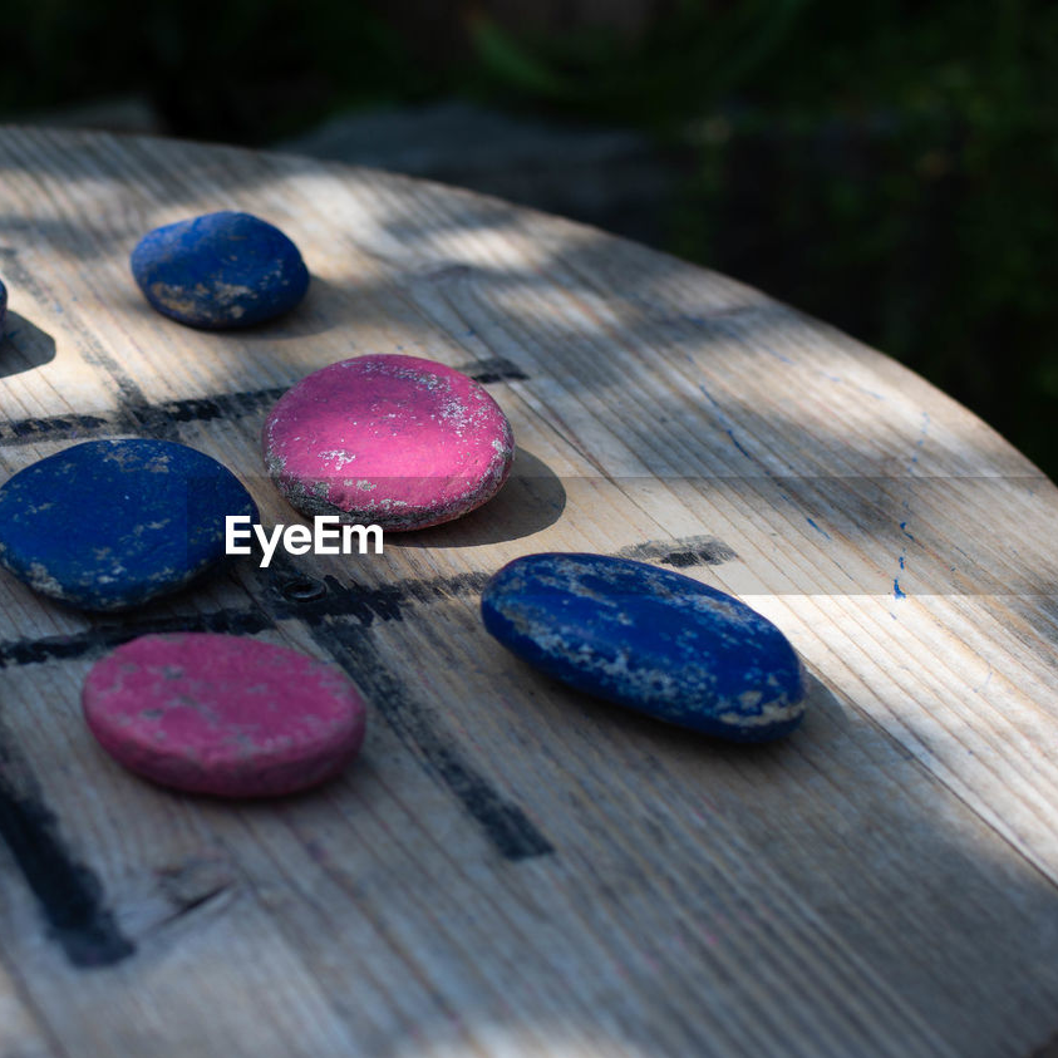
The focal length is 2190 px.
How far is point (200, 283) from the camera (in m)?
0.747
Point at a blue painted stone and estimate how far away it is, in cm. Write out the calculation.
Pixel: (650, 643)
Endpoints: (486, 585), (801, 698)
Apparent size = sqrt((801 - 486)**2 + (698 - 585)**2) = 335 px
Real size ~ 9.1 cm
Depth = focal length * real size / apparent size = 2190 * 9.1 / 335 = 59.5 cm
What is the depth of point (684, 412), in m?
0.739
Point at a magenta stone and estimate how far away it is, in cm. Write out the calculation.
Pixel: (225, 713)
Endpoints: (83, 697), (363, 732)
Apparent size = sqrt((363 - 83)**2 + (732 - 697)**2) = 282 px
Real size ~ 7.2 cm
Depth = focal length * real size / apparent size = 2190 * 7.2 / 282 = 55.9 cm
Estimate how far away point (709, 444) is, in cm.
72.1
